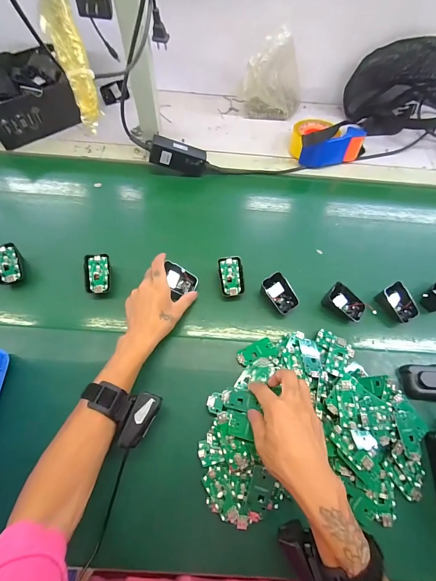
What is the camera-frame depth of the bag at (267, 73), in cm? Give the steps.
Edge pixels: (275, 32), (284, 120)
True size across the line of sight ≈ 20.9 cm
Apparent size = √((284 − 275)² + (120 − 32)²) = 88 px
Focal length ≈ 280 px
Distance = focal length × true size ÷ apparent size = 280 × 20.9 ÷ 88 = 66.5 cm
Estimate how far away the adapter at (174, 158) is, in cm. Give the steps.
Edge pixels: (150, 148), (205, 167)
True size across the line of sight ≈ 12.3 cm
Apparent size = √((205 − 150)² + (167 − 148)²) = 58 px
Distance = focal length × true size ÷ apparent size = 280 × 12.3 ÷ 58 = 59.4 cm
